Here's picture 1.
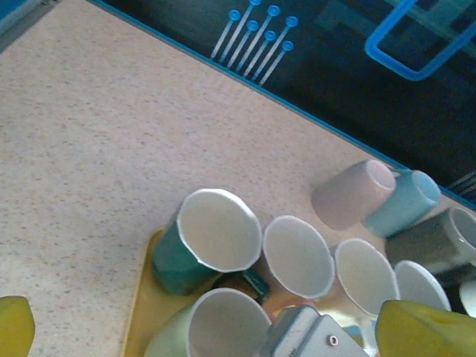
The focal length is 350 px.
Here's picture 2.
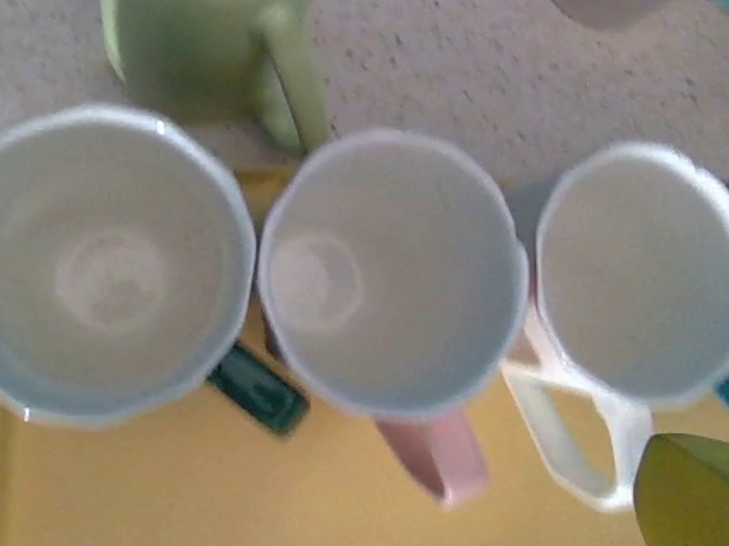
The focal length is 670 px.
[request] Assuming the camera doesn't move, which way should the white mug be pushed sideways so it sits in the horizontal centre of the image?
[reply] left
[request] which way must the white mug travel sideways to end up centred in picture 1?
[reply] left
